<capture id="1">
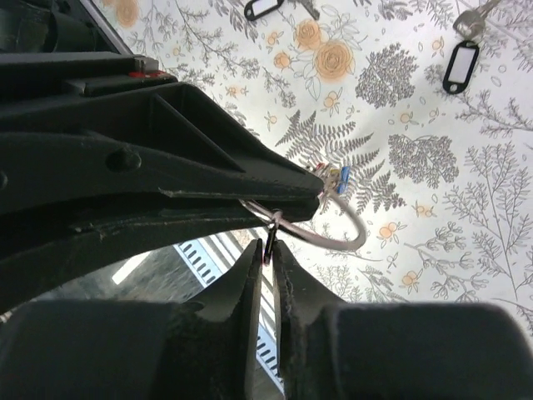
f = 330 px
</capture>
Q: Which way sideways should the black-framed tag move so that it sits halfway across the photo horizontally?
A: left
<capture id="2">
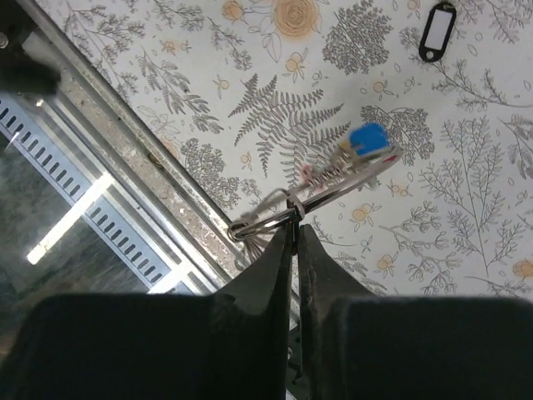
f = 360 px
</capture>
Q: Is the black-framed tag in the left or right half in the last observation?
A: right
